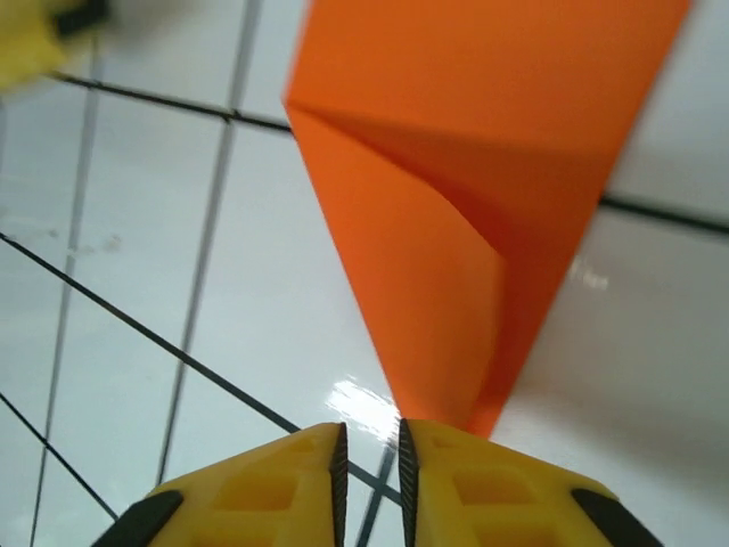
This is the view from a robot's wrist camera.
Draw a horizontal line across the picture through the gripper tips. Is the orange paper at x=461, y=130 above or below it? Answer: above
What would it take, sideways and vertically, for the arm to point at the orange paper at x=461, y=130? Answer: right: 2.4 cm and up: 5.4 cm
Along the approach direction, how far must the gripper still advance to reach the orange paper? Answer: 6.0 cm
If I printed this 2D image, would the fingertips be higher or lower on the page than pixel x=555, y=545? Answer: higher
